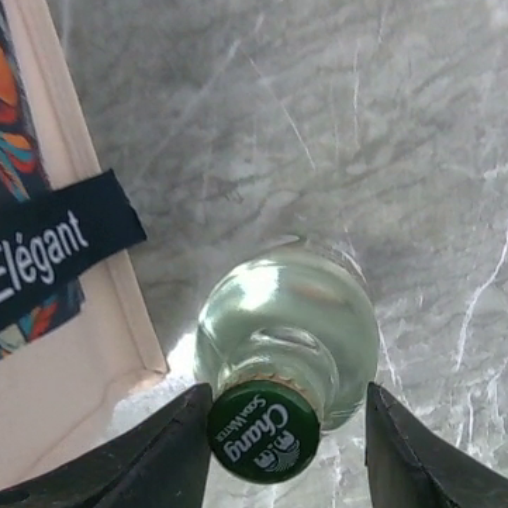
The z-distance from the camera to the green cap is 129mm.
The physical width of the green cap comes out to 26mm.
